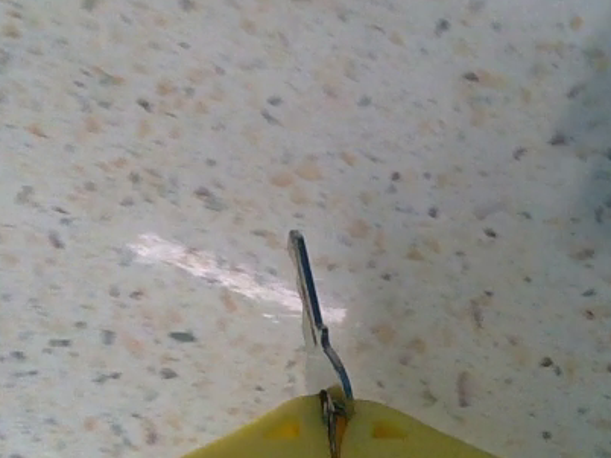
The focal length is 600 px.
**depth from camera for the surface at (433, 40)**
9.2cm

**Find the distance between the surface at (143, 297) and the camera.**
12.1cm

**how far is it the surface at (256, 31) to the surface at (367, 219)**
3.8cm

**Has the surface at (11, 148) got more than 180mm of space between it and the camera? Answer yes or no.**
no

